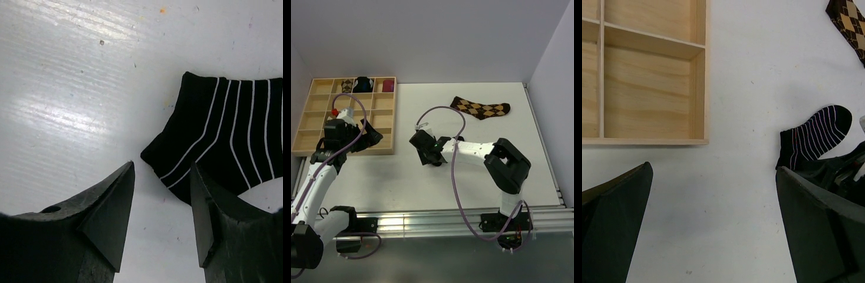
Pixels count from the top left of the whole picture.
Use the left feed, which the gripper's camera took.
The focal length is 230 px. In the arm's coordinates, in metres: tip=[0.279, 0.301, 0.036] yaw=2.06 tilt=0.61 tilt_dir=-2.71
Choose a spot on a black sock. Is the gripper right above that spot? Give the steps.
Black sock: pixel (259, 130)
Going straight down, the gripper lands at: (161, 158)
Gap right in the picture ≈ 0.071 m
Gap up in the picture ≈ 0.020 m
Picture right, in the arm's axes = (cos(yaw), sin(yaw)) = (cos(2.06), sin(2.06)) = (-0.470, 0.883)
Picture up, in the arm's axes = (-sin(yaw), cos(yaw)) = (-0.883, -0.470)
Move = gap right × picture right + gap up × picture up = 0.071 × (-0.470, 0.883) + 0.020 × (-0.883, -0.470) = (-0.051, 0.053) m
Target = tip + move = (0.279, 0.301) + (-0.051, 0.053) = (0.228, 0.354) m
Distance to move = √((-0.051)² + 0.053²) = 0.074 m
Lined up (within 0.02 m)? 0.074 ≥ 0.02, so no
